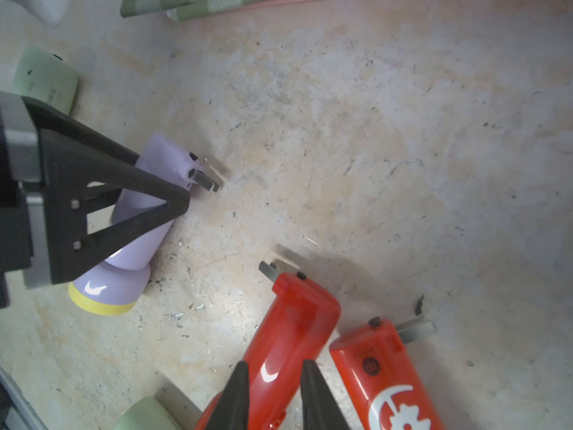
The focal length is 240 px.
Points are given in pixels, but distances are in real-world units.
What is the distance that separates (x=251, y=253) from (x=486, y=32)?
0.170m

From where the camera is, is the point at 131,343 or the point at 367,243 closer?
the point at 367,243

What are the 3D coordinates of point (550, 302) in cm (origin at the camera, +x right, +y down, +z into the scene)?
(12.5, 3.9, 11.7)

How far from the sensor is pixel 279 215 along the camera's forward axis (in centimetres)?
16.0

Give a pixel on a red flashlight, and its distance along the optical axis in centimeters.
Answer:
[298,316], 12.3 centimeters

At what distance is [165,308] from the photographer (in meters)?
0.185

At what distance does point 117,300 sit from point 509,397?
23.3cm

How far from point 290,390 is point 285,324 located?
0.111ft

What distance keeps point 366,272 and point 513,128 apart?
98 millimetres

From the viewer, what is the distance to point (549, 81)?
4.80 inches

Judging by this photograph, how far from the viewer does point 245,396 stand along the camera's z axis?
0.073 metres

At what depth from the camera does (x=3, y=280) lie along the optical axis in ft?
0.285

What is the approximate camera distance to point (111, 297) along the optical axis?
6.15 inches

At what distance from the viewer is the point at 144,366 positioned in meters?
0.190

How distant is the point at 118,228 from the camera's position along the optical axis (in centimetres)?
12.3

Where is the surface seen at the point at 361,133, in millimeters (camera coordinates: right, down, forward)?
(44, -44, 147)

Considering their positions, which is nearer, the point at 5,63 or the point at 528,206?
the point at 528,206

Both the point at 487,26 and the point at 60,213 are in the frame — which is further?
the point at 487,26
